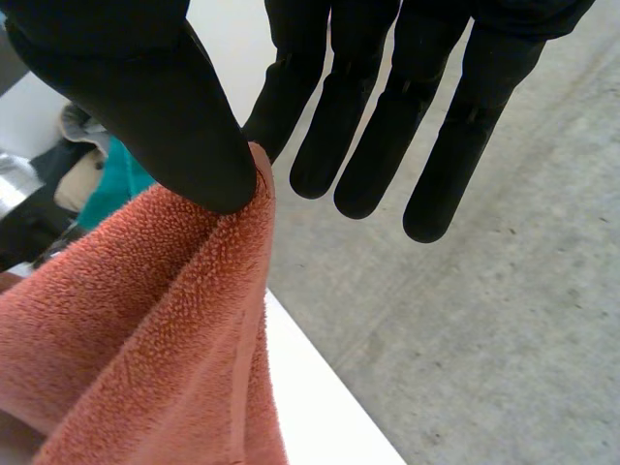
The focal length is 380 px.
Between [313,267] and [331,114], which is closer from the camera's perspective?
[331,114]

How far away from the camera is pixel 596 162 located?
592 mm

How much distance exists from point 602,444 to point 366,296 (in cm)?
41.3

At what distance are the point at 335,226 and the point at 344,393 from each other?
340mm

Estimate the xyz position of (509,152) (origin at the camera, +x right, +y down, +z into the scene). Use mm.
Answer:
(355, -135, 666)

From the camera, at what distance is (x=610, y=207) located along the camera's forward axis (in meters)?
0.573

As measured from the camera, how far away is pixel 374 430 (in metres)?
0.692

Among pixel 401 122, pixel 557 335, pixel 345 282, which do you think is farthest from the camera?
pixel 345 282

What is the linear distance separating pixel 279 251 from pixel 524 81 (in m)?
0.601

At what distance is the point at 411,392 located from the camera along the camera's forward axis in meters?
0.689

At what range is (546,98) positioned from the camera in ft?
2.121

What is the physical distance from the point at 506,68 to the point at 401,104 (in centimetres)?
3.4

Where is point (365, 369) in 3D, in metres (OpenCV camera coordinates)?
(0.116, 0.275, 0.745)

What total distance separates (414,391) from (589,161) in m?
0.483

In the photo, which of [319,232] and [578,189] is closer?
[578,189]

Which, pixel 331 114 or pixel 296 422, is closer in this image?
pixel 331 114

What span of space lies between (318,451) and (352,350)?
0.780 ft

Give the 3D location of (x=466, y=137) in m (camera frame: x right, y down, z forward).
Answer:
(0.051, -0.029, 0.121)

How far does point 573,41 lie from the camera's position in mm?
638

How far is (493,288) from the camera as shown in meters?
0.644

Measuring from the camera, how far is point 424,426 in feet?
2.187

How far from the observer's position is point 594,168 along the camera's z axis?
59.2cm

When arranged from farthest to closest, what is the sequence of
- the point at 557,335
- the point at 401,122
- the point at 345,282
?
the point at 345,282 → the point at 557,335 → the point at 401,122
